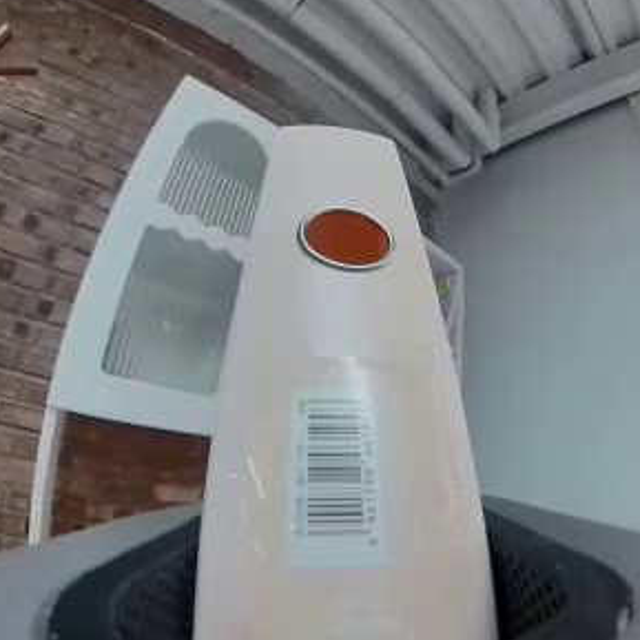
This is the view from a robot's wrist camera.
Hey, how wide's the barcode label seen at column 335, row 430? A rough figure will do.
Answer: 2 cm
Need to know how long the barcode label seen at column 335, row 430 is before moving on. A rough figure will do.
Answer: 4 cm
